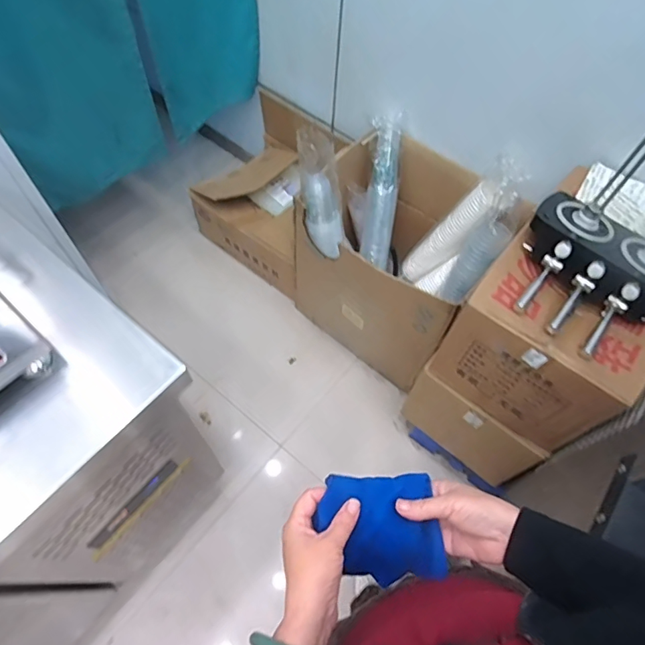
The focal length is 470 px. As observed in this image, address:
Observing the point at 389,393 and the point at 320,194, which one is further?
the point at 389,393

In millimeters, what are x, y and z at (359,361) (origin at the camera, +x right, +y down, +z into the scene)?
(112, 118, 1407)

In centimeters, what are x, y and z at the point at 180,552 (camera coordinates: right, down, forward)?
(-35.1, 56.7, 114.8)

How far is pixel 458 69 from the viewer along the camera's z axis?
1.251m

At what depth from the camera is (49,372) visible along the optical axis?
0.612 metres

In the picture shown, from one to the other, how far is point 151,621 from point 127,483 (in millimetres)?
587

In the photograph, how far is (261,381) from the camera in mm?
1379

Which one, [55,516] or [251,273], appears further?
[251,273]

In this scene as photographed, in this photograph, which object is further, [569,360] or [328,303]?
[328,303]

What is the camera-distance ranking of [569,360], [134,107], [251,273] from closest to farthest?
[569,360] < [134,107] < [251,273]

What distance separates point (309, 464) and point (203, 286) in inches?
26.01

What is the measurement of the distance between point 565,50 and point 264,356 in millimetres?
1170

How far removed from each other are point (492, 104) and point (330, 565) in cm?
139.4

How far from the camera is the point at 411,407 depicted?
118.2 cm

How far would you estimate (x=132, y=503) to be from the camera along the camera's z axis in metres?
0.771

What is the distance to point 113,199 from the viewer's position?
1.596m

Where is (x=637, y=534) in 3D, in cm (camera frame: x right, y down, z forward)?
(39.7, 26.8, 58.7)

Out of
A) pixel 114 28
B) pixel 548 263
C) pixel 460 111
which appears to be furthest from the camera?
pixel 460 111

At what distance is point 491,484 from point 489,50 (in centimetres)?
110.3

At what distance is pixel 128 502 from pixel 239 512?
0.506 meters

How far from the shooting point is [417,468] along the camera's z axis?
127.9 centimetres

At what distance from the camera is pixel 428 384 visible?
104.7 cm

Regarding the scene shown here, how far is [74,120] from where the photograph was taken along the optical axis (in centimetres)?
109.4
